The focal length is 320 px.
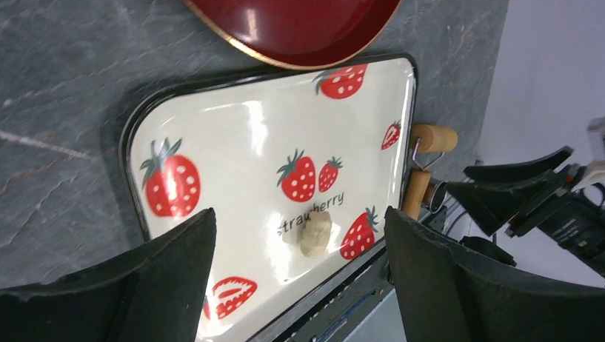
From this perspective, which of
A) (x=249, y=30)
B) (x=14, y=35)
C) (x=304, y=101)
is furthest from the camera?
(x=304, y=101)

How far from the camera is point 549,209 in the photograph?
335mm

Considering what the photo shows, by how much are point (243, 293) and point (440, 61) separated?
416mm

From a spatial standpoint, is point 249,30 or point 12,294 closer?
point 12,294

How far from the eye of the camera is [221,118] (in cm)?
24.8

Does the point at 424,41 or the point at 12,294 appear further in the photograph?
the point at 424,41

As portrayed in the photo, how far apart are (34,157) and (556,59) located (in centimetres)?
77.3

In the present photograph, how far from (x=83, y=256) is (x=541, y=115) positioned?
0.785m

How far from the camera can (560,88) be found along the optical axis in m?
0.604

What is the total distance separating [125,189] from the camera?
0.708ft

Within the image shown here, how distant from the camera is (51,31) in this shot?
16.8cm

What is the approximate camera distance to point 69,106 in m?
0.183

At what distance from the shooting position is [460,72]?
532 millimetres

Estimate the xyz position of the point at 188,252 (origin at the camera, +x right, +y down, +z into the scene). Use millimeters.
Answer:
(-39, 28, 109)

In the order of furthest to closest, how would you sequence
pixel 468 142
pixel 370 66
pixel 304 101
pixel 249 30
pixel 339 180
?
pixel 468 142 > pixel 339 180 > pixel 370 66 > pixel 304 101 > pixel 249 30

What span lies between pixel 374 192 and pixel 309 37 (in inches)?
9.41

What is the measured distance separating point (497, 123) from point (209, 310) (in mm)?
705

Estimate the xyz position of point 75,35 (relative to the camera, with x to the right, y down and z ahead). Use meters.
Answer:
(-0.124, -0.074, 0.176)

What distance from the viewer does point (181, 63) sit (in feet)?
0.718

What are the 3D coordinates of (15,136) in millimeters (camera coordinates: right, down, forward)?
(-153, -18, 171)

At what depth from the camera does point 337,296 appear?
1.556ft

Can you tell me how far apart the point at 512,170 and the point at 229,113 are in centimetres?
36.2

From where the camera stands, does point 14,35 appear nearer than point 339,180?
Yes
